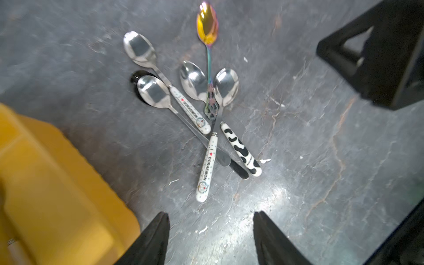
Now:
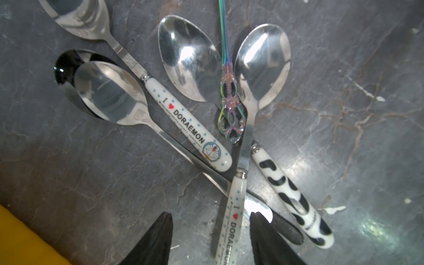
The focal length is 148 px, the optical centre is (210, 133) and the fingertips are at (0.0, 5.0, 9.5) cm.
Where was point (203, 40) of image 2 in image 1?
[199, 72]
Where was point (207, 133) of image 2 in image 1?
[198, 113]
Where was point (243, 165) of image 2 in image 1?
[215, 130]
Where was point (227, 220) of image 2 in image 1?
[207, 156]
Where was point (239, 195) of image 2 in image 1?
[213, 143]
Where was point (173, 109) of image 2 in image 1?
[183, 101]
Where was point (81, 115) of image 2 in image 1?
[132, 102]
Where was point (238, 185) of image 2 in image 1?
[213, 139]
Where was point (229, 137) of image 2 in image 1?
[209, 117]
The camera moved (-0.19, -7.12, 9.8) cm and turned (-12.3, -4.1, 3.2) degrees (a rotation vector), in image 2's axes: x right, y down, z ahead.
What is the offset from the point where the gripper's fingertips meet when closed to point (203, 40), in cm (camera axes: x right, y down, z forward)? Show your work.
In image 1: (199, 72)
Lens distortion: small
Without the rotation = (199, 72) rotated by (12.3, 4.1, -3.2) degrees = (204, 31)
Parallax in y = 31 - 40 = -9 px, too small to triangulate
Depth ~ 10.6 cm
Right of the camera ~ -0.5 cm
Down from the camera ~ -6.3 cm
From the fingertips = (right, down, depth) - fingertips = (-0.5, -6.3, 10.6) - (0.0, 5.0, 9.5) = (-0.5, -11.3, 1.1) cm
Between the fingers? no
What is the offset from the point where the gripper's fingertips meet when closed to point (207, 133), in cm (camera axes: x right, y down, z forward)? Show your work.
In image 1: (198, 113)
Lens distortion: small
Without the rotation = (198, 113) rotated by (12.3, 4.1, -3.2) degrees = (206, 80)
Parallax in y = 80 - 133 = -53 px
Pixels from centre = 80 - 133 = -53 px
Depth = (focal length * move down - pixels from centre * move ahead) / parallax = (148 * (-7.12) - (-53) * 9.8) / (-53) = (-1053.76 - (-519.4)) / (-53) = -534.36 / (-53) = 10.1 cm
Right of the camera = (x - centre x) * depth / focal length = (207 - 210) * 10.1 / 148 = -0.2 cm
Down from the camera = (y - centre y) * depth / focal length = (133 - 133) * 10.1 / 148 = 0.0 cm
From the fingertips = (right, down, depth) - fingertips = (-0.2, 0.0, 10.1) - (0.0, 5.0, 9.5) = (-0.2, -5.0, 0.6) cm
Between the fingers? no
